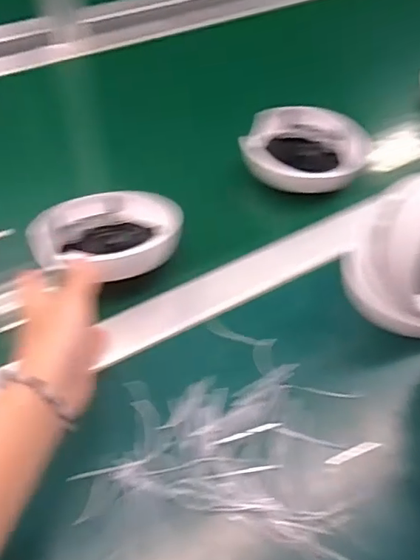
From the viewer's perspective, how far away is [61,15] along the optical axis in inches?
28.89

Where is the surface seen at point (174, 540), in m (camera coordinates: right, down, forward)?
(-0.023, 0.168, 0.330)

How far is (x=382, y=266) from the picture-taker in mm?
424

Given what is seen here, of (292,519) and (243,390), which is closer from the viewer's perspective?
(292,519)

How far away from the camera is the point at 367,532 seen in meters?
0.341

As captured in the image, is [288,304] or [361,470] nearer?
[361,470]

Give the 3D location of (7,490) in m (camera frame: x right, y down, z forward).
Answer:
(-0.108, 0.112, 0.273)

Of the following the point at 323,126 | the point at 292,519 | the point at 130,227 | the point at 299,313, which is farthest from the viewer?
the point at 323,126

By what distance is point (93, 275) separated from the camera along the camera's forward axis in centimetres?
35.5

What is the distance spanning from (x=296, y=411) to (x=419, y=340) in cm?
11.5

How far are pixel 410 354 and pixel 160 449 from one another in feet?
0.686

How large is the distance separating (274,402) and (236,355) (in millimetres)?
51

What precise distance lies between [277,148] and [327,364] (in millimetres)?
259

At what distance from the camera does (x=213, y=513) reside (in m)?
0.339

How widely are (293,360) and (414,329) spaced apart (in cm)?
9.8

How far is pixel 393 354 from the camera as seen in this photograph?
1.368ft

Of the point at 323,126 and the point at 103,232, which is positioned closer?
the point at 103,232

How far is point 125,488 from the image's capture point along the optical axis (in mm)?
344

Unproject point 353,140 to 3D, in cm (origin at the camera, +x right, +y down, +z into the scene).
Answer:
(15.2, -14.9, 55.9)

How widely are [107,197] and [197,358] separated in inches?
7.18

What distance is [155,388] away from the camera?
39.4 cm

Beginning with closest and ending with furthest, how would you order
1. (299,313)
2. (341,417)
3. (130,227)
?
(341,417) < (299,313) < (130,227)

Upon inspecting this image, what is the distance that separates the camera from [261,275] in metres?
0.451
